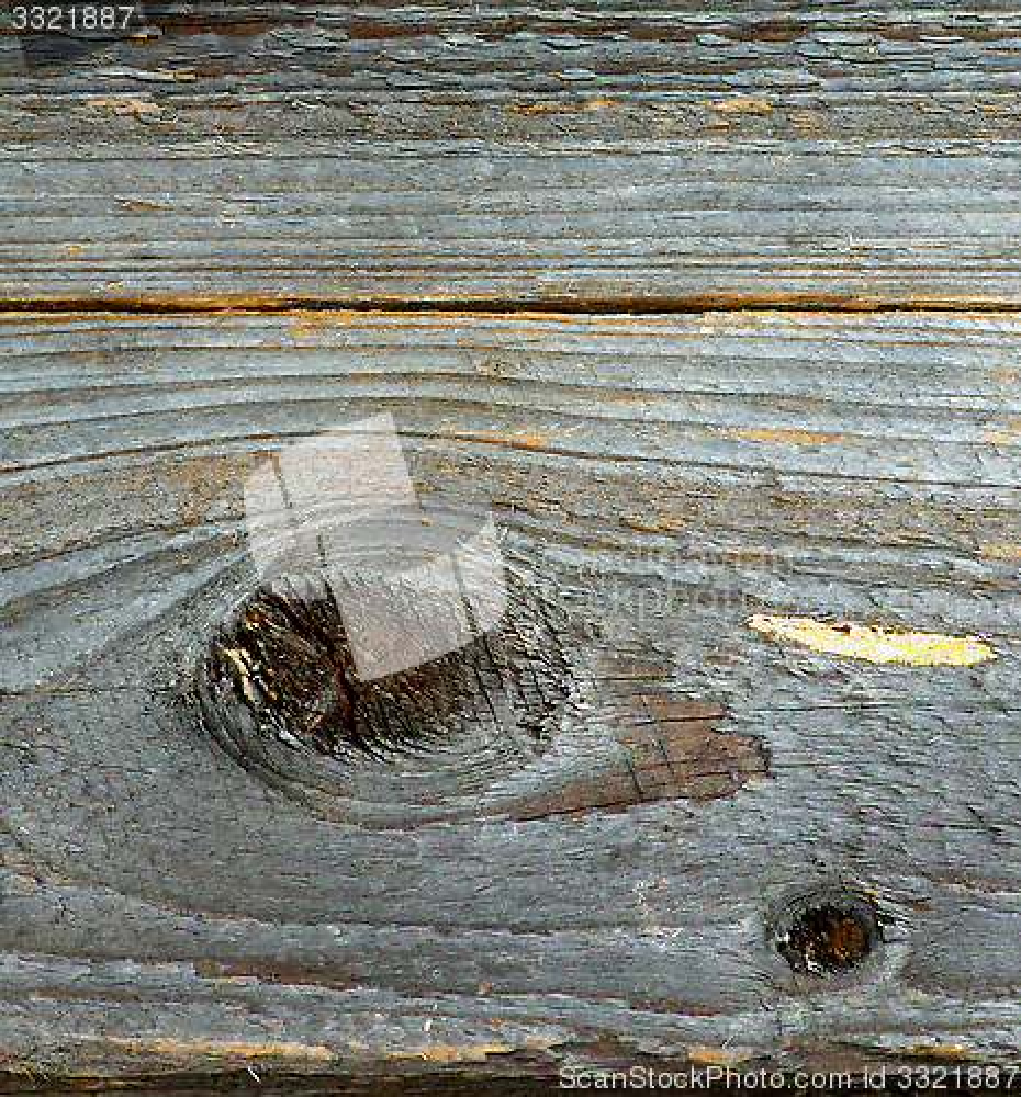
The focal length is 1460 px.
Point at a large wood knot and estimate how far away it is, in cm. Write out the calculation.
Position in the image: (378, 718)
Edges: (203, 700), (558, 709)
Size in pixels = sqrt((558 - 203)^2 + (709 - 700)^2) = 355 px
Real size ≈ 4.9 cm
Distance = focal length * real size / size in pixels = 1460 * 4.9 / 355 = 20.2 cm
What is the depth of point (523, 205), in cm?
21.6
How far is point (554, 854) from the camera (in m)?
0.199
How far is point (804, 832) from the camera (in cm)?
19.9
